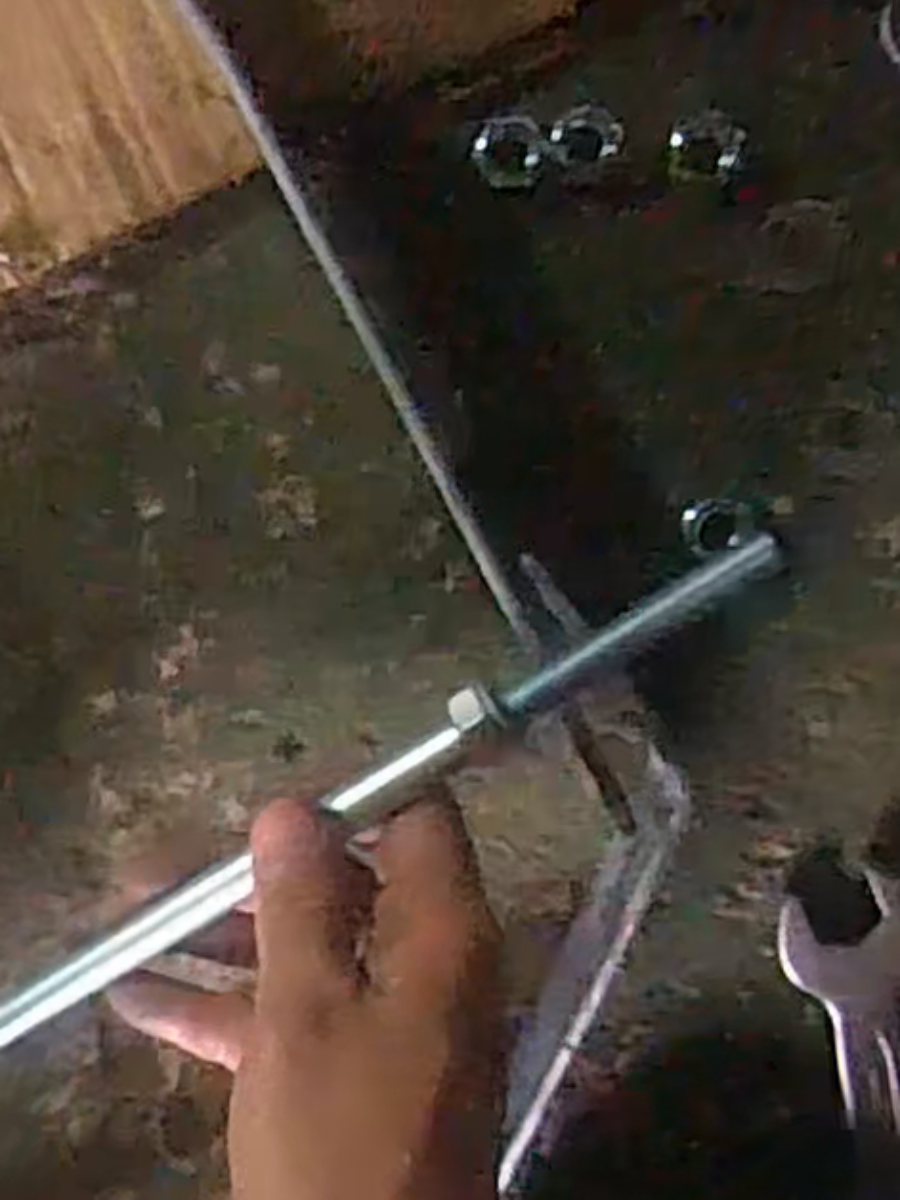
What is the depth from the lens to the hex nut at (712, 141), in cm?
35.6
